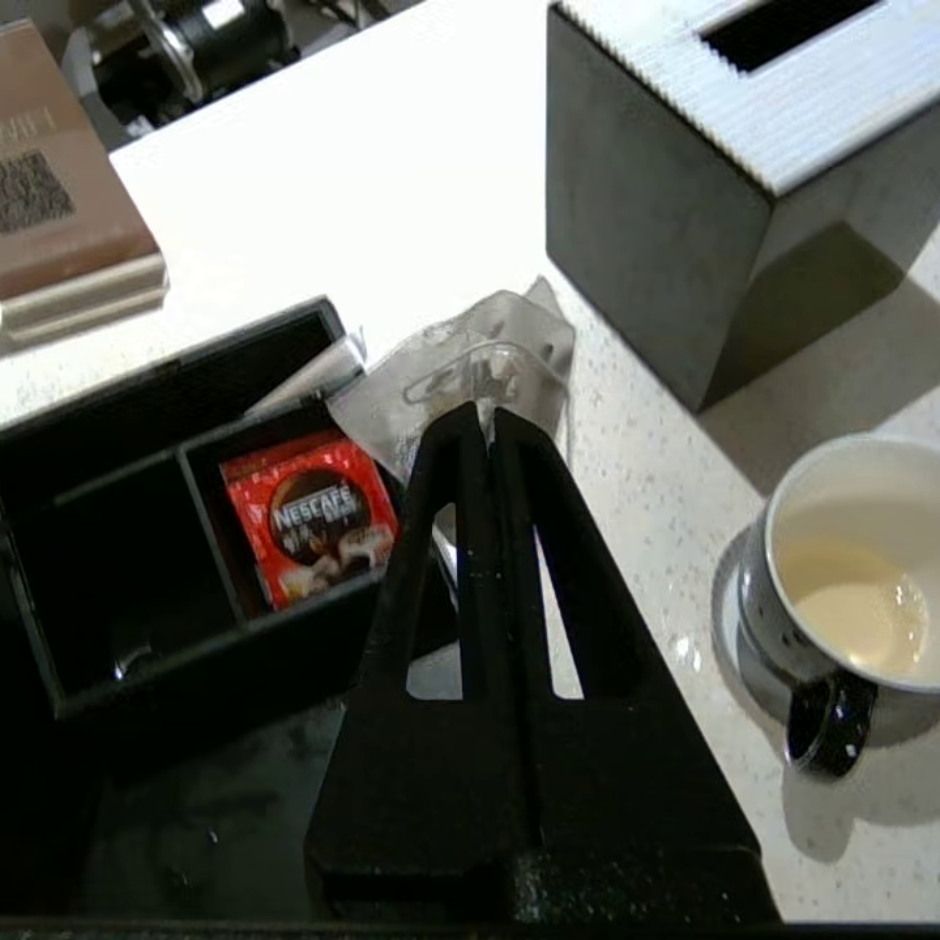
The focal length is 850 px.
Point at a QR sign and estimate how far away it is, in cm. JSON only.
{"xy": [20, 193], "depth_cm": 43.4}
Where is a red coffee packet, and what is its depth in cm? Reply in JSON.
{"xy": [310, 498], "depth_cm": 36.9}
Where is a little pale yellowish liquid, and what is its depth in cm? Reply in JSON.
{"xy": [861, 602], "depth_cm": 36.0}
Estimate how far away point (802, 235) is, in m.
0.316
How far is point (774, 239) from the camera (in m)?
0.305
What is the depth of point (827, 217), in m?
0.316
